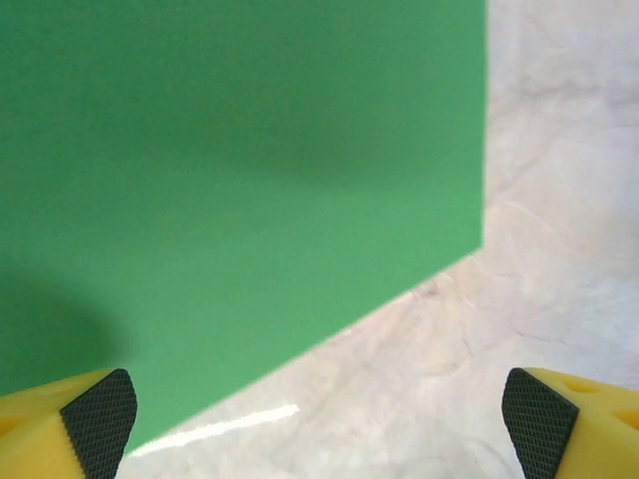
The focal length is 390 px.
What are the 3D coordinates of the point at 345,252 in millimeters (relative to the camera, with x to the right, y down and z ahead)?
(10, 4, 126)

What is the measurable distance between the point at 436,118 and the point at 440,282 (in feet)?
0.217

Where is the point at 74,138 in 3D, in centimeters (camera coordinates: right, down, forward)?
(-4.8, -2.1, 7.8)

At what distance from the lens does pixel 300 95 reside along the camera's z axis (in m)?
0.099

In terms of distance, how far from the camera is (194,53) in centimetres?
8.4

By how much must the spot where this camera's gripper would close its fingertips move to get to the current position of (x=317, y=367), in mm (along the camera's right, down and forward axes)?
(0, 10, 46)

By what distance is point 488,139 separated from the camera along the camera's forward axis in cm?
14.1

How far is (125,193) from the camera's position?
0.087 meters

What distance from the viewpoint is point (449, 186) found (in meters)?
0.140

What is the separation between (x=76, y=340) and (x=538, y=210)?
0.182 metres

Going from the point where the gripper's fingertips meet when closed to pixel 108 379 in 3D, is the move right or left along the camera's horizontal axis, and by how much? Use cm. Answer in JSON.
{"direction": "left", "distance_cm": 4.5}

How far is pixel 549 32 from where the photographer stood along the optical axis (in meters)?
0.137

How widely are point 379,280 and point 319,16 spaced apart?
0.085 m

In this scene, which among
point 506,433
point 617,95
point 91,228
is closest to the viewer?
point 91,228

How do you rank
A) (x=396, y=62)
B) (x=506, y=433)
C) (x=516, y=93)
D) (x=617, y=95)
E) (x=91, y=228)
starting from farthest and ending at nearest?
1. (x=506, y=433)
2. (x=617, y=95)
3. (x=516, y=93)
4. (x=396, y=62)
5. (x=91, y=228)

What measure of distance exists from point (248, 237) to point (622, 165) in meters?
0.203

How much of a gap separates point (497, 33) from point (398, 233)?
0.234ft

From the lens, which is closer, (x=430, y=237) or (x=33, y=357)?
(x=33, y=357)

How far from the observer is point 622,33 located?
158 millimetres

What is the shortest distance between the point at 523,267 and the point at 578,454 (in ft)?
0.435

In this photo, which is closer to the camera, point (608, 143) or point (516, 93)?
point (516, 93)

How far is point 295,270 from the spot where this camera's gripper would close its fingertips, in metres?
0.037

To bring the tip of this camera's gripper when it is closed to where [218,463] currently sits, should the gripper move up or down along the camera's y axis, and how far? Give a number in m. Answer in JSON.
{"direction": "down", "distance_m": 0.040}

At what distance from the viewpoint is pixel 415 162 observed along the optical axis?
0.127 metres

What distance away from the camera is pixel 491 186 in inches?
5.97

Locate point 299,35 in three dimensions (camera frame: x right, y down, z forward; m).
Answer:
(-0.004, -0.049, 0.093)
